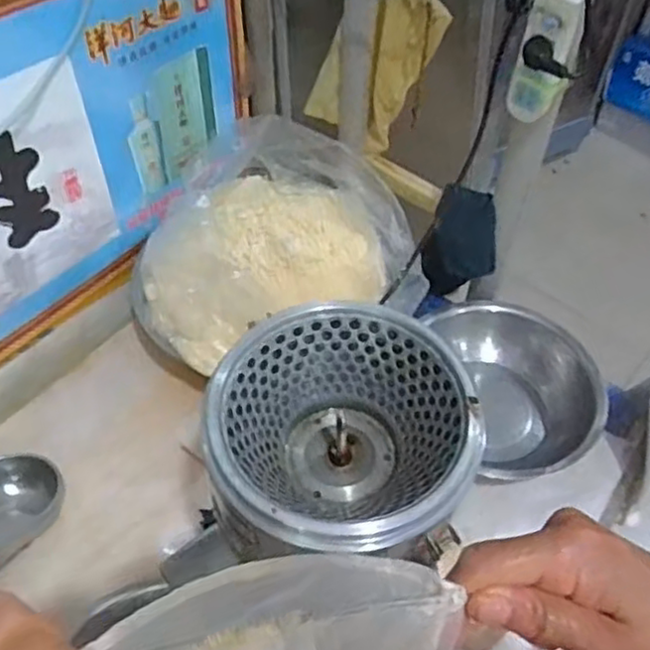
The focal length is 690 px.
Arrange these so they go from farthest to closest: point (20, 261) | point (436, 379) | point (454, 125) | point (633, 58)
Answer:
point (633, 58)
point (454, 125)
point (20, 261)
point (436, 379)

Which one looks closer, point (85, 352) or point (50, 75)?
point (50, 75)

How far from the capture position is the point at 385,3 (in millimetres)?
1017

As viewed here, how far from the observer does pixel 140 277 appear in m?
1.057

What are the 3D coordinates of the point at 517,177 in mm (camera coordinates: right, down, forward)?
(280, -215, 992)

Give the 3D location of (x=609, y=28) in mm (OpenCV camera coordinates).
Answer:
(881, -918, 2096)

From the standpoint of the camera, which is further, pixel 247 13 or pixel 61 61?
pixel 247 13

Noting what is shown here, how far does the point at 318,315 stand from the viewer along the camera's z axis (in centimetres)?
66.1

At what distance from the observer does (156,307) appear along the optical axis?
3.389 ft

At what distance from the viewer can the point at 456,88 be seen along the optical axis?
1.447 meters

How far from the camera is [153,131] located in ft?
3.484

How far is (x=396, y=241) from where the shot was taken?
1073mm

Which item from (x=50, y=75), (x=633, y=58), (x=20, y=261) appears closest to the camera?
(x=50, y=75)

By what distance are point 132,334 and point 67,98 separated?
1.290 ft

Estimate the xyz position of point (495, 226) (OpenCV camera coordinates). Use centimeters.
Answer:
(26.4, -15.2, 105.4)

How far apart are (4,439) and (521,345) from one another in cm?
80.4

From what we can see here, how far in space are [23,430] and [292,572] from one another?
853 millimetres

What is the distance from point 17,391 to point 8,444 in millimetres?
86

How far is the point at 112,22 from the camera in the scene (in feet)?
2.980

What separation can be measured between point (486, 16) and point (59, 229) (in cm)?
89.3

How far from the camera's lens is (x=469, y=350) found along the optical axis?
107.6cm

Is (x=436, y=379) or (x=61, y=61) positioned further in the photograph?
(x=61, y=61)

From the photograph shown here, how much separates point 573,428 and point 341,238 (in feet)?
1.497
